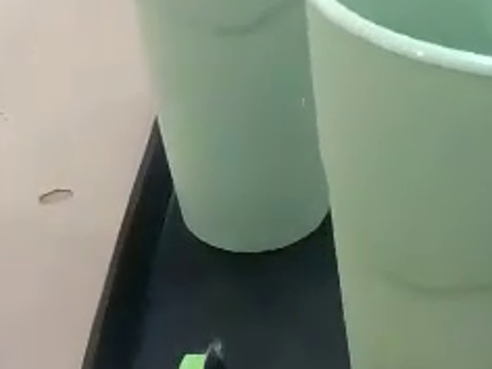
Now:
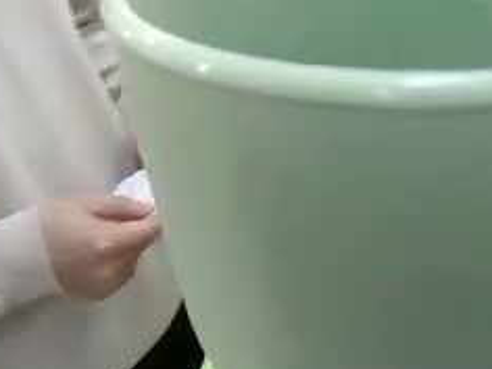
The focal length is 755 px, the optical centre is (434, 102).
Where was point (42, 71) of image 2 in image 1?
out of view
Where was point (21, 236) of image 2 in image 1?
out of view
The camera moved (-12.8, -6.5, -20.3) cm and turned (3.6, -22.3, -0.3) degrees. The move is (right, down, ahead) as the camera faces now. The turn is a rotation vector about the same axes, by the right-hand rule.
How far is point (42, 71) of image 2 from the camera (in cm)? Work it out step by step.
Match in image 1: out of view, so can't triangulate
Estimated depth ≈ 58.9 cm
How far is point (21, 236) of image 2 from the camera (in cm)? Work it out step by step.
Match in image 1: out of view, so can't triangulate
Estimated depth ≈ 49.5 cm
